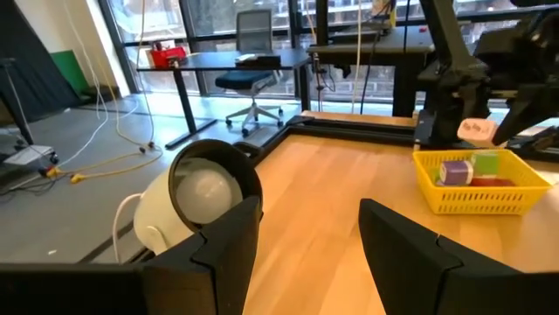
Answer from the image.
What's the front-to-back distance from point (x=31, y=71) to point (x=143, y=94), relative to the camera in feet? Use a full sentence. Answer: The depth of point (x=143, y=94) exceeds that of point (x=31, y=71) by 2.7 feet.
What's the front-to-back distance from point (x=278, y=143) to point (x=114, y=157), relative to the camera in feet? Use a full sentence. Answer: The depth of point (x=114, y=157) exceeds that of point (x=278, y=143) by 6.9 feet.
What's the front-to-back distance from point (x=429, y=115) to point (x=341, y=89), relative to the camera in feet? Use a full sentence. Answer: The depth of point (x=341, y=89) exceeds that of point (x=429, y=115) by 7.9 feet.
